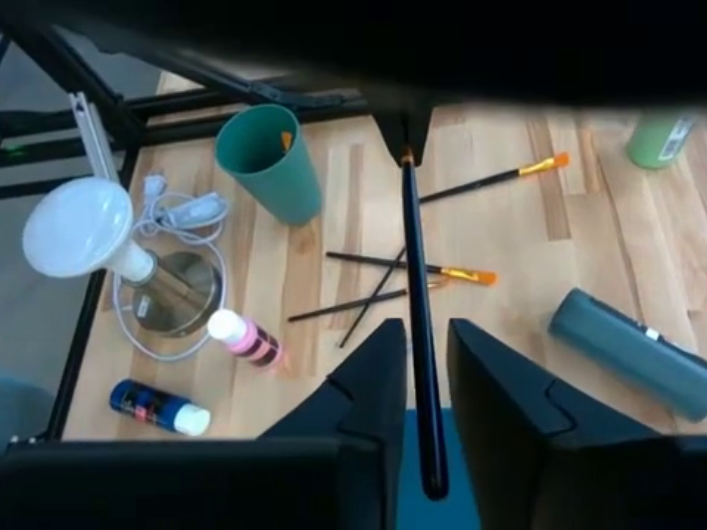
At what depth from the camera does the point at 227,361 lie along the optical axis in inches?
20.14

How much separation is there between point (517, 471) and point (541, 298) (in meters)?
0.422

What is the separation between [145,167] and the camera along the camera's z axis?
0.671 m

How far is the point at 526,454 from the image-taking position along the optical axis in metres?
0.063

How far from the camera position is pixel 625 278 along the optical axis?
0.444 meters

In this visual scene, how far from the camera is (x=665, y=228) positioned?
1.490 ft

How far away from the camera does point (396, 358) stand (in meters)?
0.084

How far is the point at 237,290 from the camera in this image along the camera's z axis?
1.790 feet

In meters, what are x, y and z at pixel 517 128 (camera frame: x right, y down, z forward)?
(0.193, -0.160, 0.547)

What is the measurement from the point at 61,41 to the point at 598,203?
60.9cm

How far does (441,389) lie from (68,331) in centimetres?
44.1

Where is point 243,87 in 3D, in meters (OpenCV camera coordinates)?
(-0.132, -0.215, 0.590)

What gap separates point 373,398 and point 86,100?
0.669 meters

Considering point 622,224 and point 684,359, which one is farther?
point 622,224

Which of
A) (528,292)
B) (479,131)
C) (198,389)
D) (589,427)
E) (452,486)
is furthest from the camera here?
(479,131)

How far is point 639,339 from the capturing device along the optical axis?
0.376 meters

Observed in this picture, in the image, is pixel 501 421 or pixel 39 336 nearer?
pixel 501 421
